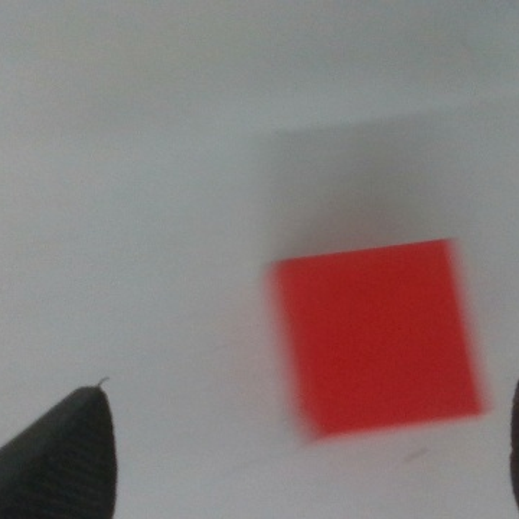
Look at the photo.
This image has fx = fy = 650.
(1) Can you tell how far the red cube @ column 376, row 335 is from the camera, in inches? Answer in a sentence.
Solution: Looking through the camera, the red cube @ column 376, row 335 is about 7.3 inches away.
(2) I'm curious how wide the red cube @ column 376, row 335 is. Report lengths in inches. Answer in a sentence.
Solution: The true width of the red cube @ column 376, row 335 is 2.0 inches.
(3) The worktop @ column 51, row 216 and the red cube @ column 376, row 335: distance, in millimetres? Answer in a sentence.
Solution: The vector from the worktop @ column 51, row 216 to the red cube @ column 376, row 335 has a length of 119 millimetres.
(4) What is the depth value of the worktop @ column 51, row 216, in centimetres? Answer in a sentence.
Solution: Measured from the camera, the worktop @ column 51, row 216 is 22.3 centimetres away.
